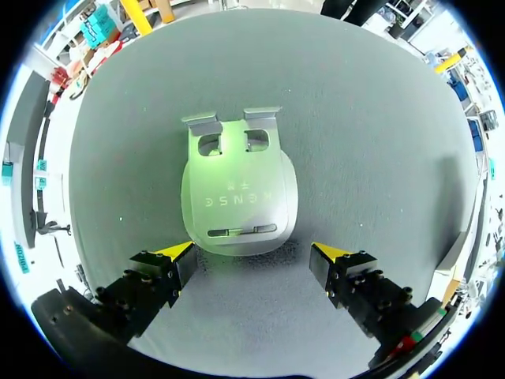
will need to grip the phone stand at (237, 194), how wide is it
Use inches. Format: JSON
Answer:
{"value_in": 3.3}
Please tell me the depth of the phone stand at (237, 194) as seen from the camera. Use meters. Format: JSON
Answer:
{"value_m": 0.097}
